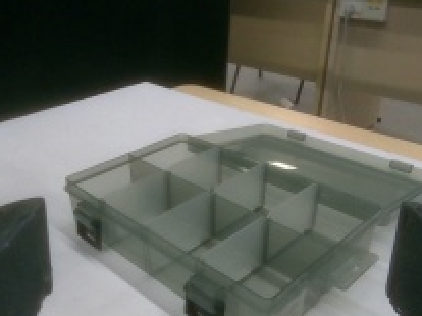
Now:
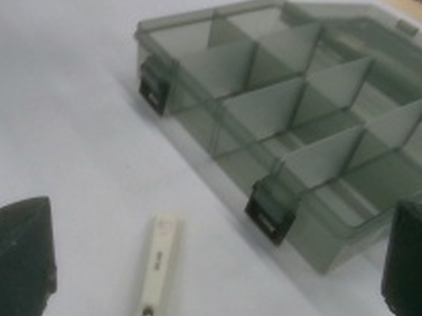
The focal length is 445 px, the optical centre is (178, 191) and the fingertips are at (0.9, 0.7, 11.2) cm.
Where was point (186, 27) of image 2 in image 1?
[108, 173]
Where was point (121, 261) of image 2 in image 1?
out of view
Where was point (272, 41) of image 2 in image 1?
[181, 168]
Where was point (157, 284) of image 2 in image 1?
out of view
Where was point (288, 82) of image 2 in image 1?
[198, 197]
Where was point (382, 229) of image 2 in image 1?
[302, 295]
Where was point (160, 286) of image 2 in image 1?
out of view
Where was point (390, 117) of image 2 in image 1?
[288, 205]
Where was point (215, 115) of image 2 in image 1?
[142, 237]
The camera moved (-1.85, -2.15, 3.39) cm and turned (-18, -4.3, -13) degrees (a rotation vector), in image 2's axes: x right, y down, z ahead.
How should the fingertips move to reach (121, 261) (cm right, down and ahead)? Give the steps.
In image 1: out of view, so can't triangulate
Estimated depth ≈ 21.6 cm
Right of the camera = (x − centre x) × depth / focal length = (121 − 178) × 21.6 / 445 = -2.8 cm
Down from the camera = (y − centre y) × depth / focal length = (261 − 191) × 21.6 / 445 = 3.4 cm
Offset = (right, down, depth) − fingertips = (-2.8, 3.4, 21.6) − (0.9, 0.7, 11.2) = (-3.7, 2.7, 10.4) cm
If I closed now, would that point be between the fingertips? no
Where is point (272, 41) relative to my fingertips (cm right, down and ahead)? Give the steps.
In image 1: (181, 168)
Lens distortion: small
With the camera's turn undone = (181, 168) rotated by (18, 4.3, 13) degrees = (238, 27)
Disparity in x = 238 − 272 = -34 px
Pixels from centre = 238 − 178 = 60 px
Depth = (focal length × move right − pixels from centre × move ahead) / disparity = (445 × (-1.85) − 60 × 3.39) / (-34) = (-823.25 − 203.4) / (-34) = -1026.65 / (-34) = 30.2 cm
Right of the camera = (x − centre x) × depth / focal length = (272 − 178) × 30.2 / 445 = 6.4 cm
Down from the camera = (y − centre y) × depth / focal length = (41 − 191) × 30.2 / 445 = -10.2 cm
Offset = (right, down, depth) − fingertips = (6.4, -10.2, 30.2) − (0.9, 0.7, 11.2) = (5.5, -10.9, 19.0) cm
If I closed now, would that point be between the fingertips? no
